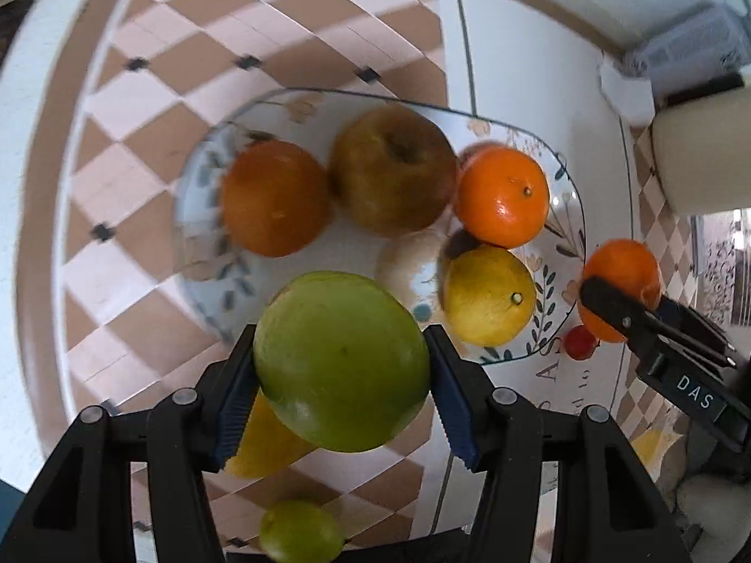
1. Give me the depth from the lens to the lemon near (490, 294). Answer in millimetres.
about 159 mm
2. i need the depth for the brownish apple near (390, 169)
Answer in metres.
about 0.144 m
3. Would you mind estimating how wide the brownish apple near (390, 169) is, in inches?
about 2.4 in
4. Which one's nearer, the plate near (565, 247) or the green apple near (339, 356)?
the green apple
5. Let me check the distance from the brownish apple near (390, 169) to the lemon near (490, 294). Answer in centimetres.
about 8.2 cm
